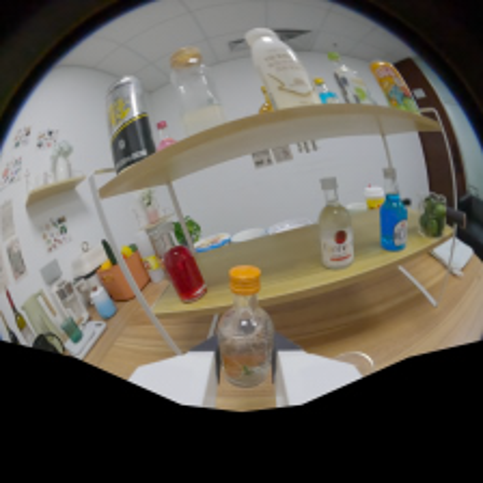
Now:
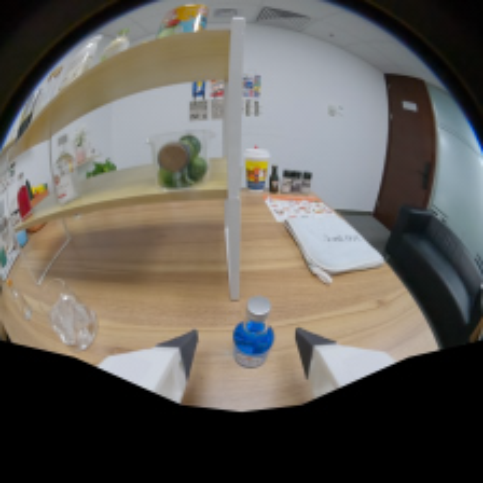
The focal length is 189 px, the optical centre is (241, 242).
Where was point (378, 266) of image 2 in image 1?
[472, 256]
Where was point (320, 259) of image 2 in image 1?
[455, 264]
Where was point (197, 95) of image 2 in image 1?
hidden
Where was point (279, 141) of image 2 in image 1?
[342, 170]
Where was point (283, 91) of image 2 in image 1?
hidden
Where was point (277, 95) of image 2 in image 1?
hidden
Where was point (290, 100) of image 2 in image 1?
hidden
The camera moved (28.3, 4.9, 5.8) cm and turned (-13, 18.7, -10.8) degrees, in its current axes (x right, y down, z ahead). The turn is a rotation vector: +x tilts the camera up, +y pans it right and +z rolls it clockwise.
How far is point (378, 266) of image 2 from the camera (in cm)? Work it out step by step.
Match in image 1: (472, 256)
Lens distortion: too large to triangulate
Depth ≈ 32.0 cm
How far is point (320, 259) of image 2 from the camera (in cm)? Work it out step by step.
Match in image 1: (455, 264)
Lens distortion: too large to triangulate
Depth ≈ 30.7 cm
